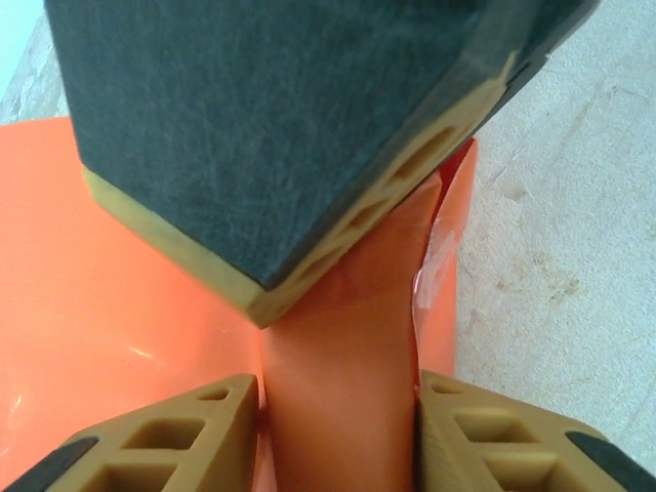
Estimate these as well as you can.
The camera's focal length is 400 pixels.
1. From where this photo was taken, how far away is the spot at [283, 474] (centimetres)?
I'd say 7.6 cm.
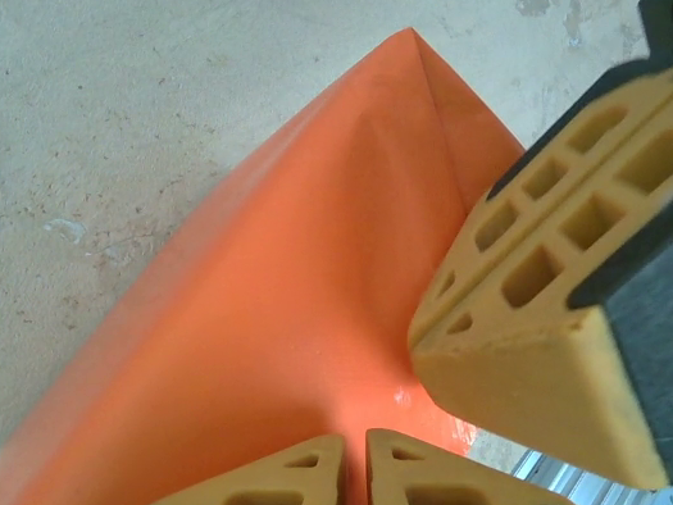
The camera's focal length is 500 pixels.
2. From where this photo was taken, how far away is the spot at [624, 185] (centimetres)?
I'd say 7.2 cm.
